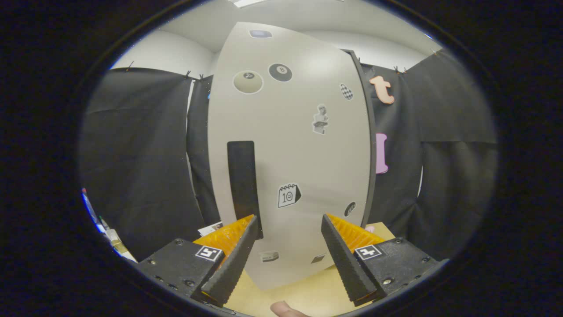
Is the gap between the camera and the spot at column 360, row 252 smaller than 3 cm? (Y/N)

N

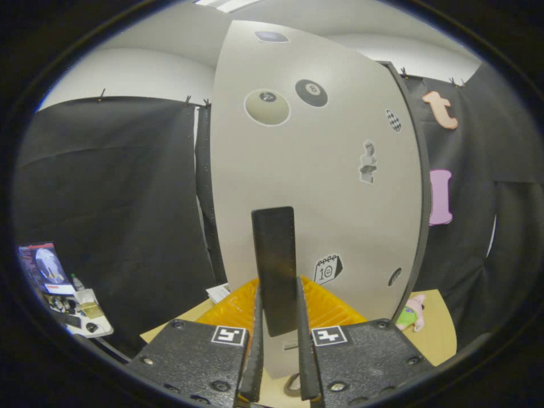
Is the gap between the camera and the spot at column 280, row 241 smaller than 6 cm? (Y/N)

N

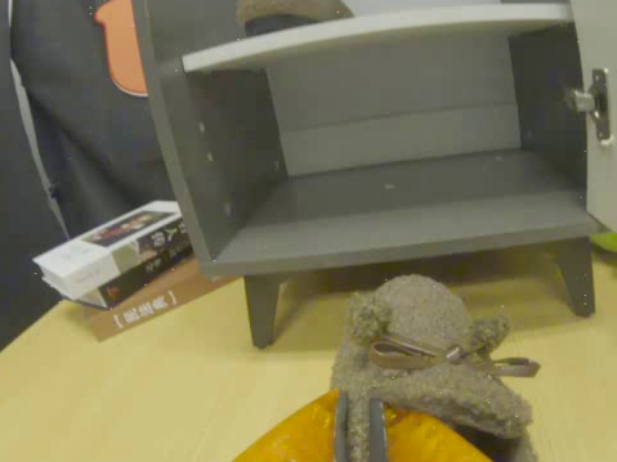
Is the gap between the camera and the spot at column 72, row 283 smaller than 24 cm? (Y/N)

N

